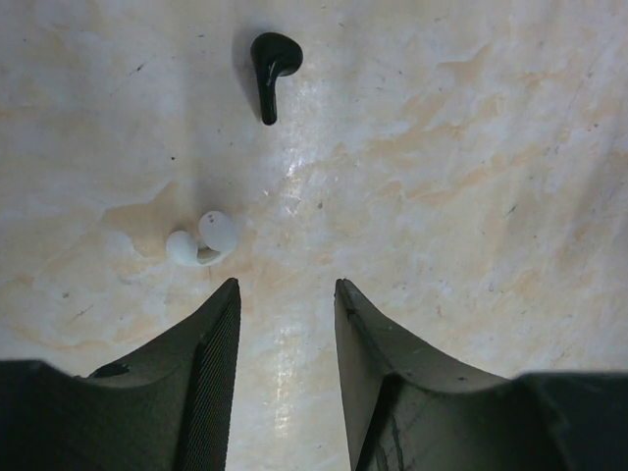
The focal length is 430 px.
Prompt: Please report the distance between the lens and the surface at x=200, y=393. Answer in cm. Format: JSON
Response: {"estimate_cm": 7.4}

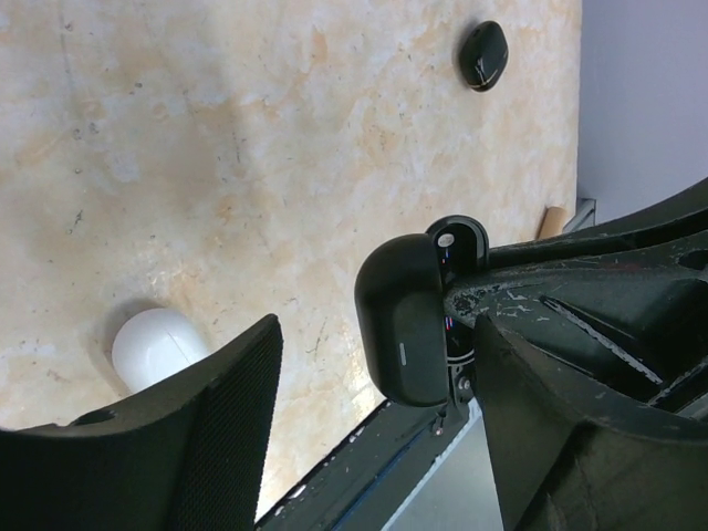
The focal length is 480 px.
Prompt: Please report the distance between the lens and the surface at x=457, y=164. Answer in cm. Format: JSON
Response: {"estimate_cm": 41.8}

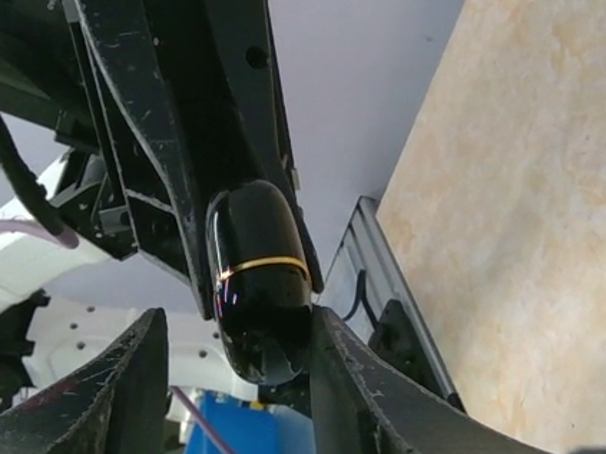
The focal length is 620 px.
Prompt: Please report the distance between the lens and the surface at x=595, y=205. Answer in cm. Format: JSON
Response: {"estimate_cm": 40.5}

